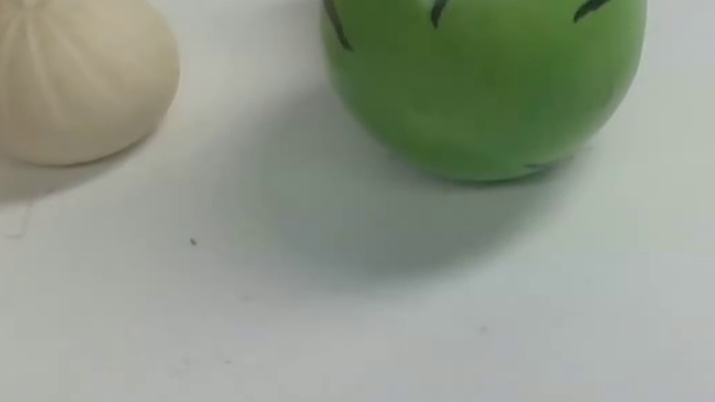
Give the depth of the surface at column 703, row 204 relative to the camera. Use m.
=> Approximately 0.274 m.
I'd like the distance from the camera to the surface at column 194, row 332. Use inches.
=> Its depth is about 10.8 in.
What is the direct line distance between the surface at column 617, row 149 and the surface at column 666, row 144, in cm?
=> Straight line: 1.2 cm.
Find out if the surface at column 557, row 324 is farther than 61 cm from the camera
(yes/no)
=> No.
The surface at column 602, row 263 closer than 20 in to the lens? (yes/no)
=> Yes.
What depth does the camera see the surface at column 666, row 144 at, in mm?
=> About 289 mm.
